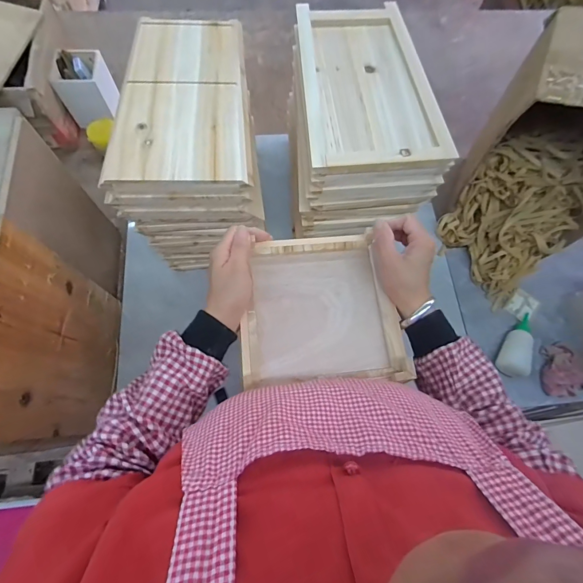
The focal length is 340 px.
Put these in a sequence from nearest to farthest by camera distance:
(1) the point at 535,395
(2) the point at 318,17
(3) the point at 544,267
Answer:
1. (2) the point at 318,17
2. (1) the point at 535,395
3. (3) the point at 544,267

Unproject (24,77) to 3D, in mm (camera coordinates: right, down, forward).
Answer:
(-608, -487, 779)

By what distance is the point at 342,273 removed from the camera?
464 millimetres

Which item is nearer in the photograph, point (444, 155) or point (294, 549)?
point (294, 549)

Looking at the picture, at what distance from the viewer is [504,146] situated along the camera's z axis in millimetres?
771

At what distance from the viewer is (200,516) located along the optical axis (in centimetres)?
19.7

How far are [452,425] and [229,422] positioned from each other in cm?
18.2

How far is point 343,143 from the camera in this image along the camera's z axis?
56.3cm

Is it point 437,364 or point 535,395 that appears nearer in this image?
point 437,364

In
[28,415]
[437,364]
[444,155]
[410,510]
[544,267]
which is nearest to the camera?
[410,510]

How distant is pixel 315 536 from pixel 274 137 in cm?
92.3

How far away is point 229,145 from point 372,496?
51.9cm

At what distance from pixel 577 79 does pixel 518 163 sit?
0.634ft

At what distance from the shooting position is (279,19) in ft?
3.75

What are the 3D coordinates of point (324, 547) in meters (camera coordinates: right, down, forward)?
(0.017, 0.134, 0.176)

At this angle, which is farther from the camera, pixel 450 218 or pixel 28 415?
pixel 450 218

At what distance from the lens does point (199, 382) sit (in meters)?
0.36

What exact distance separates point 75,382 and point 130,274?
0.967ft

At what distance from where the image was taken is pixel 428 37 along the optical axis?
1.24 metres

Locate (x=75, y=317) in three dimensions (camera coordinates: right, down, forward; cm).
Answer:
(-38.5, 4.5, 60.3)

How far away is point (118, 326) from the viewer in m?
0.76

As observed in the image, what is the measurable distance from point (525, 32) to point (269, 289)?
1.42m

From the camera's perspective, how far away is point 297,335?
0.43 m
